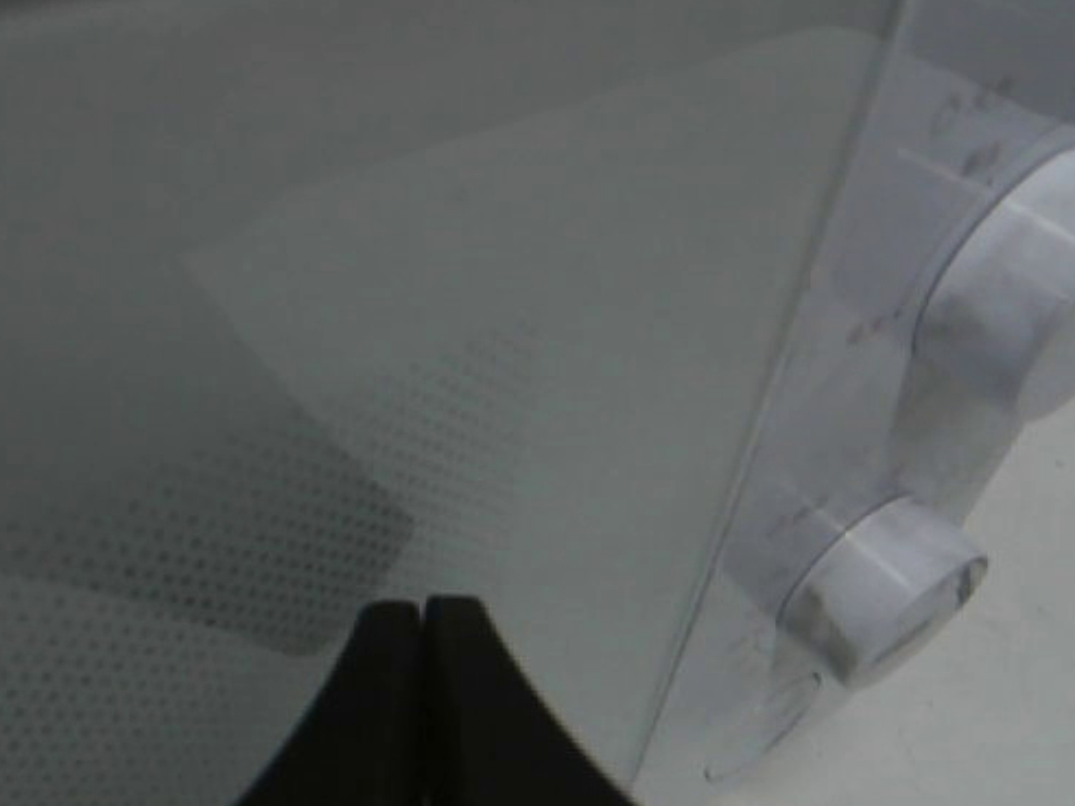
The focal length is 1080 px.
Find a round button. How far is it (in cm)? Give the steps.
Location: (886, 588)
Endpoints: (818, 653), (949, 522)
Span in pixels = sqrt((949 - 818)^2 + (653 - 522)^2) = 185 px
Real span: about 2.9 cm
Depth = focal length * real span / span in pixels = 1080 * 2.9 / 185 = 16.9 cm
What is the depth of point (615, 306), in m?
0.117
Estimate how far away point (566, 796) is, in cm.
8.0
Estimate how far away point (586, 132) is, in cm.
9.9
